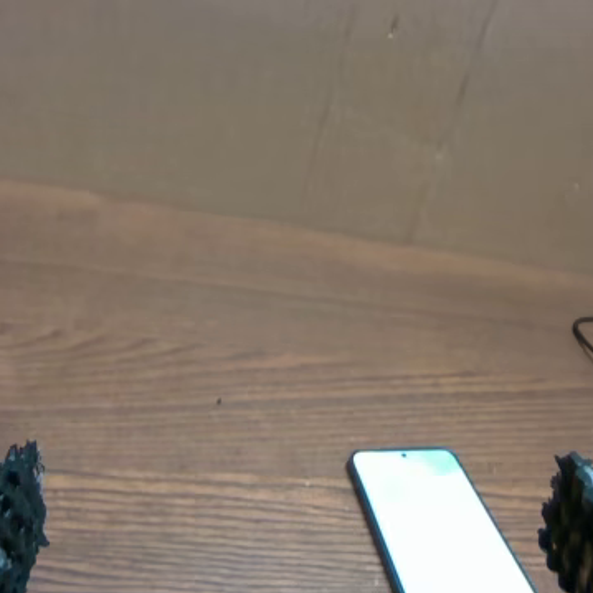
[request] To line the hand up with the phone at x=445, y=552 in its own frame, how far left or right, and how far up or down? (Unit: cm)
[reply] The gripper should go 7.7 centimeters to the right and 17.6 centimeters down.
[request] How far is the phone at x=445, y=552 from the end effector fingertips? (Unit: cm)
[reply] Looks like 23.0 centimeters.
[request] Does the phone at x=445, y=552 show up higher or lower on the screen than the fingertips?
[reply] The phone at x=445, y=552 is lower in the photo.
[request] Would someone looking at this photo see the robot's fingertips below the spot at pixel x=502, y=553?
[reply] No.
